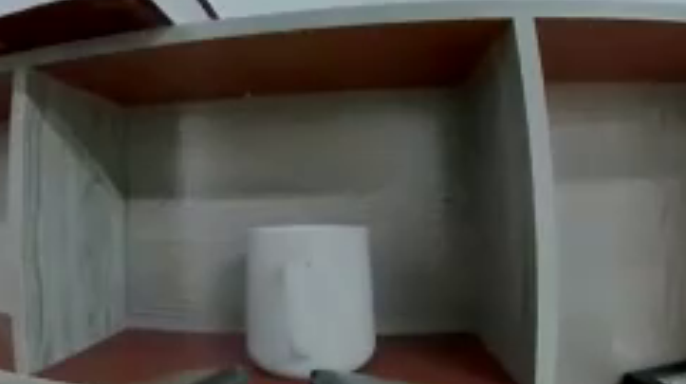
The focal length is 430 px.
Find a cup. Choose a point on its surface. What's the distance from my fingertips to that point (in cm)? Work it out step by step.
Where the fingertips would meet: at (264, 370), depth ≈ 10.7 cm
Cup: at (308, 294), depth ≈ 23.6 cm
Forward = object depth - fingertip depth = 23.6 - 10.7 = 12.9 cm
Right of the fingertips ≈ 1.7 cm
Down from the fingertips ≈ 1.8 cm
Distance = √(forward² + right² + down²) = √(12.9² + 1.7² + 1.8²) = 13.1 cm
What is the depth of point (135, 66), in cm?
27.2
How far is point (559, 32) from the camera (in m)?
0.221
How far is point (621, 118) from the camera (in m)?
0.309
